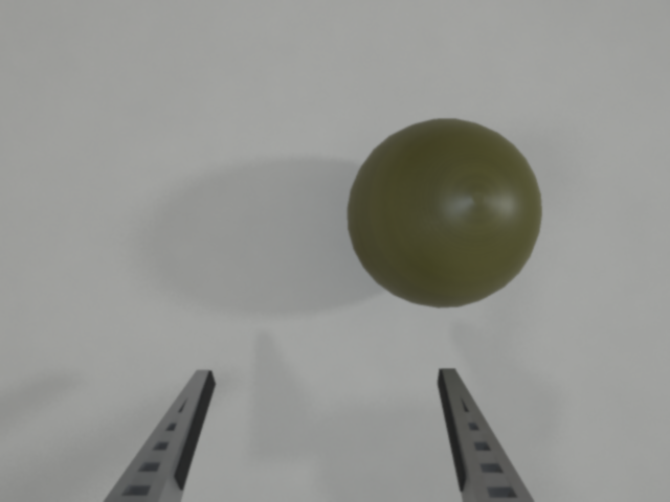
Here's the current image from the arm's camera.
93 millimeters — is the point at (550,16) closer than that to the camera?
Nope.

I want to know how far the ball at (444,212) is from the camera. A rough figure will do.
Approx. 122 millimeters.

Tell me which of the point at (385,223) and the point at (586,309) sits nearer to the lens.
The point at (385,223).

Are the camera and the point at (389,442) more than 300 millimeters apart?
Nope.

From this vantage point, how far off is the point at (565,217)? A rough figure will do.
Approx. 194 millimeters.

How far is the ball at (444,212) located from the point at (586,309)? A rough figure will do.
Approx. 114 millimeters.

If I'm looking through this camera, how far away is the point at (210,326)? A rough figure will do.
Approx. 178 millimeters.

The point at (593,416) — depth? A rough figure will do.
Approx. 190 millimeters.

